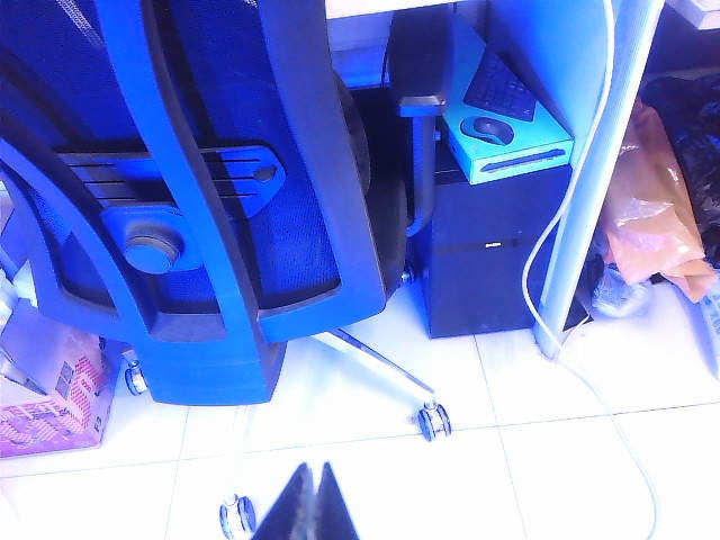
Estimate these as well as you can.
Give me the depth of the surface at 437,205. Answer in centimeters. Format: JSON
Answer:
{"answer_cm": 80.2}
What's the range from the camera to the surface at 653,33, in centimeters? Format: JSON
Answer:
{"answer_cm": 55.6}
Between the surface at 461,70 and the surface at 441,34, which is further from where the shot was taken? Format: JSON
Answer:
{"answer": "surface at 461,70"}
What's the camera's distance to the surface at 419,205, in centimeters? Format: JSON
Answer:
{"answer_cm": 75.7}
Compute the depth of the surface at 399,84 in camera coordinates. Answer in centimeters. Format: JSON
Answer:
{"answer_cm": 61.2}
